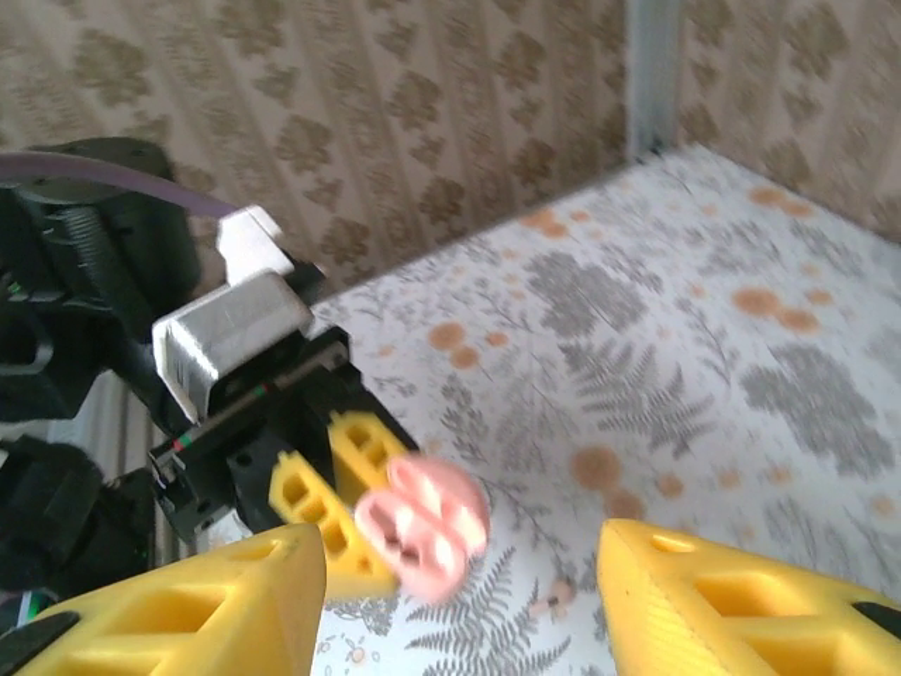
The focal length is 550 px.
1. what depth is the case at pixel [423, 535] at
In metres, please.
Looks like 0.202m.
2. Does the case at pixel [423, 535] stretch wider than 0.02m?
Yes
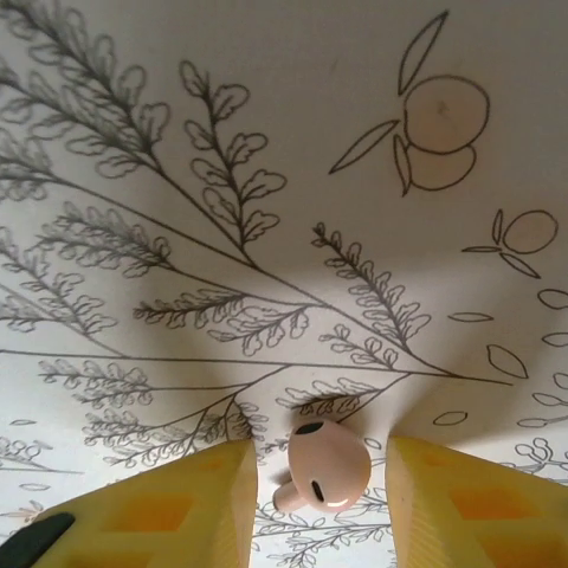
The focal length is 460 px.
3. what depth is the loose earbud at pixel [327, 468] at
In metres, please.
Looks like 0.080m.
